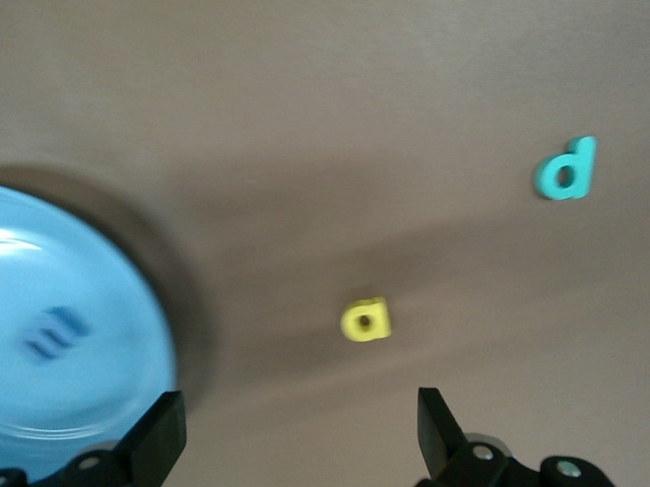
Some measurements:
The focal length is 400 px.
Aligning the TCP with the blue plate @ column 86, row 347 requires a shift to the left.
The forward offset of the blue plate from the gripper's fingertips along the approach axis is 76 mm.
